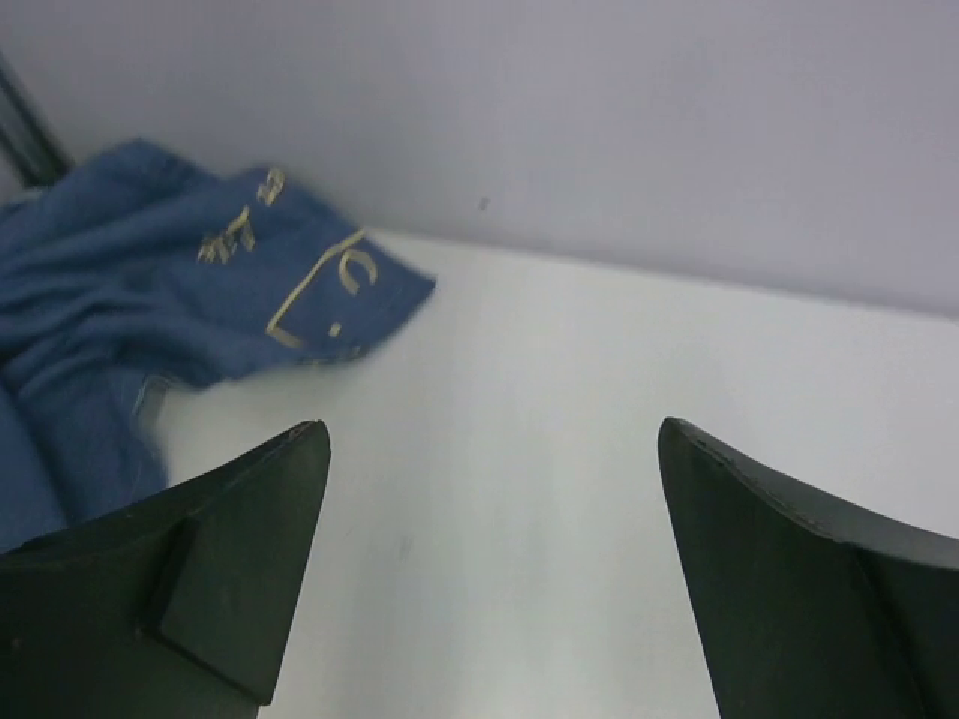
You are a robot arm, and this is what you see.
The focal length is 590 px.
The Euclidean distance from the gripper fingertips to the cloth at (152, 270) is 37.8 cm.
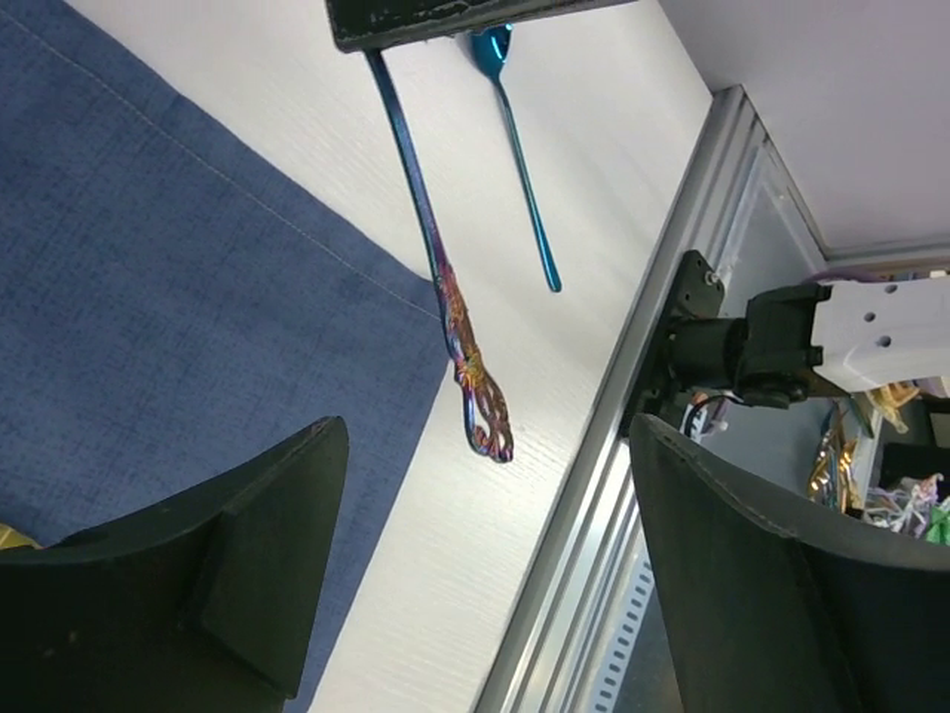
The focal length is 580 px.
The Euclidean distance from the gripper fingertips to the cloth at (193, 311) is 18.9 cm.
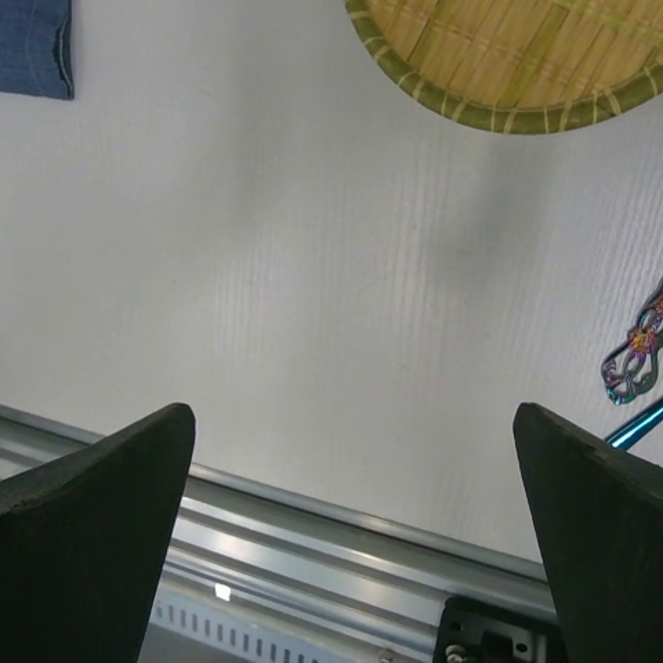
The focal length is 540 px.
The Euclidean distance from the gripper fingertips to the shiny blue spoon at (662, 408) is 19.4 cm.
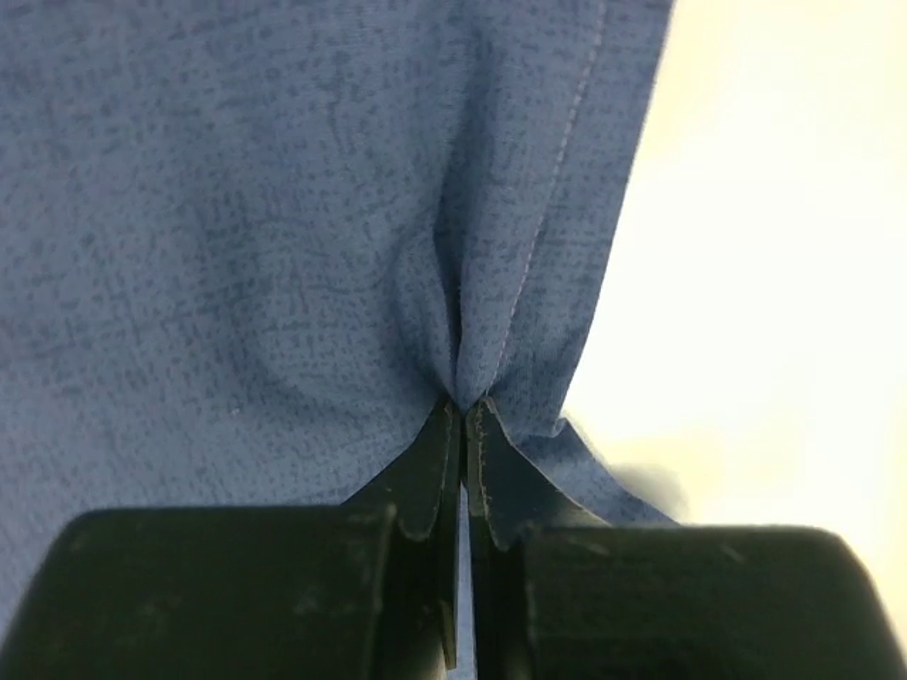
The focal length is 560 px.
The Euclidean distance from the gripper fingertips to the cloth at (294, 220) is 6.5 cm.
